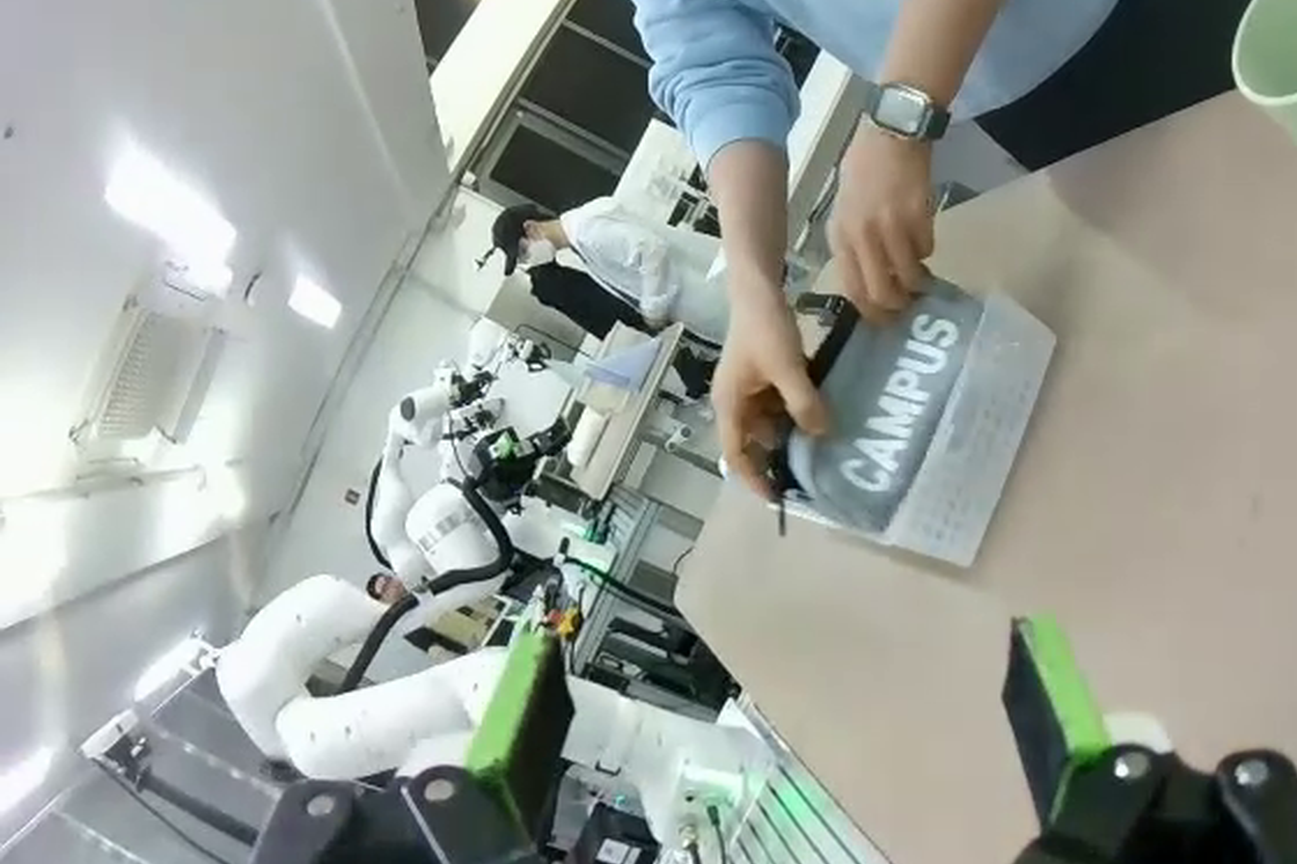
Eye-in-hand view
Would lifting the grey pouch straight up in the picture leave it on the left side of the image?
no
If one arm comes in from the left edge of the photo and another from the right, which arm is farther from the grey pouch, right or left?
left
